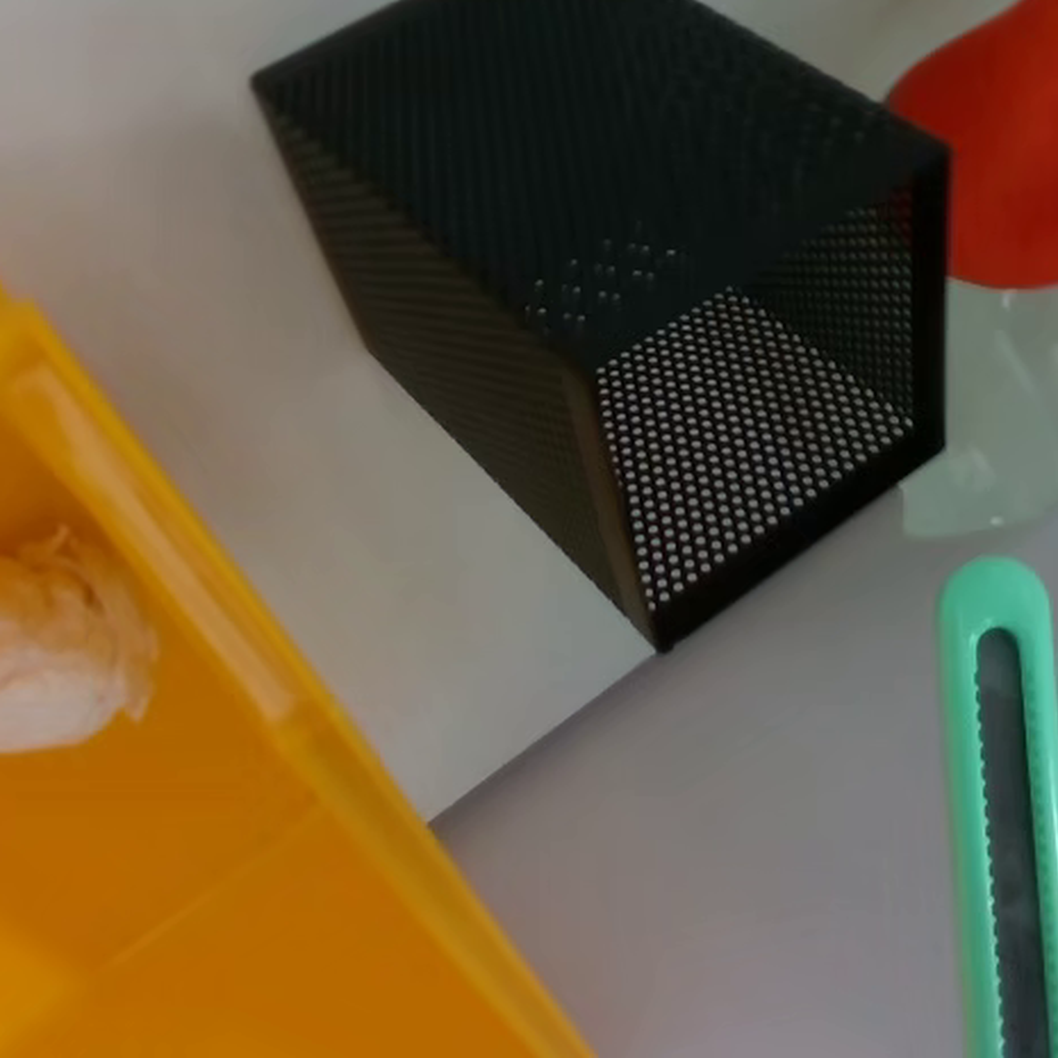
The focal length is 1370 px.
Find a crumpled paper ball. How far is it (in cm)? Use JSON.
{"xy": [35, 640], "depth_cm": 25.4}
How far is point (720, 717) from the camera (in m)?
0.441
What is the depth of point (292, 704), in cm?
19.0
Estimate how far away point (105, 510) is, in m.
0.194
